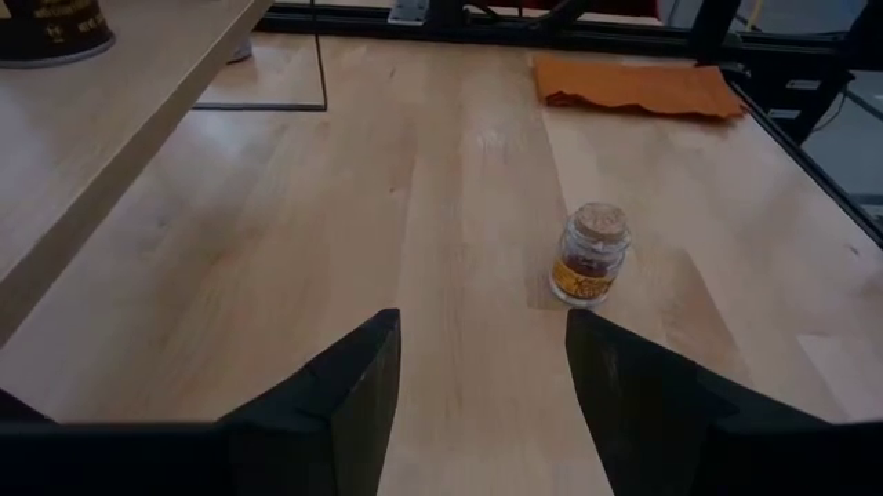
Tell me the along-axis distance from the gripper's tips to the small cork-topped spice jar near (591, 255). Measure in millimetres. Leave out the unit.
156
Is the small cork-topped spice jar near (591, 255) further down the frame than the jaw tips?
no
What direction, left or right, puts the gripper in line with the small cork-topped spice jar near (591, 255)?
right
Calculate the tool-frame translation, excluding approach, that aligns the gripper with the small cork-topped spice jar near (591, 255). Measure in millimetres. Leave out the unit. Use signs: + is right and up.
[78, -38]
